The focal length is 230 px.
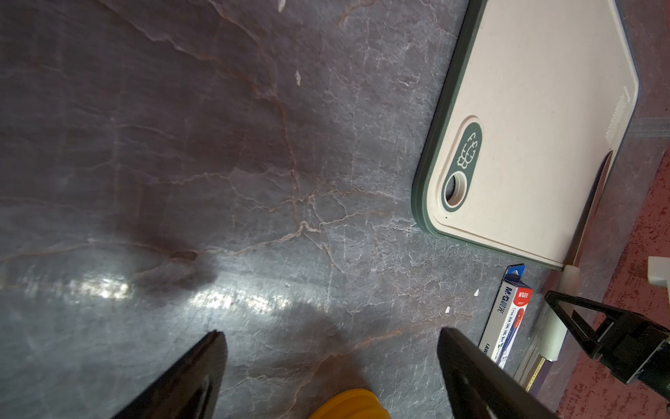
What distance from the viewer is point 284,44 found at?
11.0 cm

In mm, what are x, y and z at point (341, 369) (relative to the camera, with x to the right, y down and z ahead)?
(6, 113, 174)

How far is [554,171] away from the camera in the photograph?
10.50 inches

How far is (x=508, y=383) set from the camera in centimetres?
6.5

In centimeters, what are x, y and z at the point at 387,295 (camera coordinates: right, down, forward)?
(4.2, 6.4, 18.2)

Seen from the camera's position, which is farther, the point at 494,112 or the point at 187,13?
the point at 494,112

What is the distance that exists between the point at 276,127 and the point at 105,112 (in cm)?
6.3

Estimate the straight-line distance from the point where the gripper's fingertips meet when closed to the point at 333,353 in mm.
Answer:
85

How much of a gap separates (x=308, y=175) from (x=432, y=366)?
230 mm

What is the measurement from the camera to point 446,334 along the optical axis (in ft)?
0.29

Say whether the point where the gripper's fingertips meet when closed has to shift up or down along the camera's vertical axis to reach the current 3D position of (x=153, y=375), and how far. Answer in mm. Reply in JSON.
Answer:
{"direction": "down", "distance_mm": 25}

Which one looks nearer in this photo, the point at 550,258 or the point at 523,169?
the point at 523,169

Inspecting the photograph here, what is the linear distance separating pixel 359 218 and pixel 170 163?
0.342 feet

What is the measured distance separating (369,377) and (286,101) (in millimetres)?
202

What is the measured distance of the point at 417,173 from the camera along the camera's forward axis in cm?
16.8

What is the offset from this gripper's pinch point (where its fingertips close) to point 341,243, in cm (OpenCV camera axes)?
(0.5, -2.9, 5.5)

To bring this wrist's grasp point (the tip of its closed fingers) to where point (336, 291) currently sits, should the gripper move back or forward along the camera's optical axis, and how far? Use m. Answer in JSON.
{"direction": "forward", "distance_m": 0.061}

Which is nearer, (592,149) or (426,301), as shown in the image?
(426,301)

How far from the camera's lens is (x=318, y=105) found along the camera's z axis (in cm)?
12.4

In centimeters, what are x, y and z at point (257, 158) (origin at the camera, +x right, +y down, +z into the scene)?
(-3.7, -2.3, 11.5)

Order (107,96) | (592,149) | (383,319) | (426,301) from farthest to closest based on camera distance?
(592,149) > (426,301) > (383,319) > (107,96)

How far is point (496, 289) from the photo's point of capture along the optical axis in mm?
273

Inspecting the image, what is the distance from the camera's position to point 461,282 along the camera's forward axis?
0.23 meters

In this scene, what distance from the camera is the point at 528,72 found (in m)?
0.20

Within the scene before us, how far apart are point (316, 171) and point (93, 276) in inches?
4.12

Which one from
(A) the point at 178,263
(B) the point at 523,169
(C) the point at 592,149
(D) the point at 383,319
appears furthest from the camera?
(C) the point at 592,149

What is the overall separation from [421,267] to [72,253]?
8.12 inches
